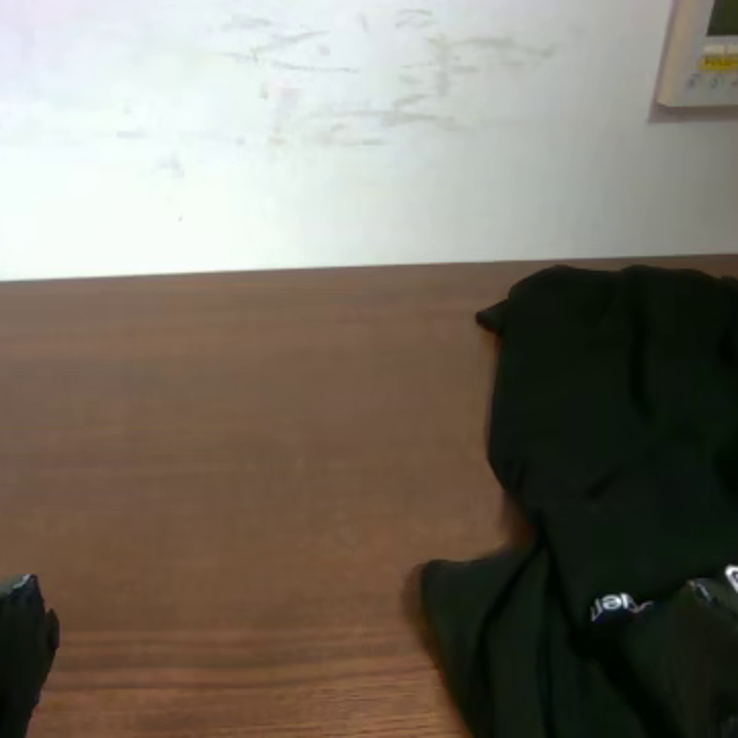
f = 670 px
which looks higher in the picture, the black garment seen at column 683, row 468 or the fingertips the black garment seen at column 683, row 468
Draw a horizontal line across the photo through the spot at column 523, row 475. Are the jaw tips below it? yes
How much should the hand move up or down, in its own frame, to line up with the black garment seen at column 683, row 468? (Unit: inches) 4.9 in down
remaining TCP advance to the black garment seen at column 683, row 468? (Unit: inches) 9.0 in
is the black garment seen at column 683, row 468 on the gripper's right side yes
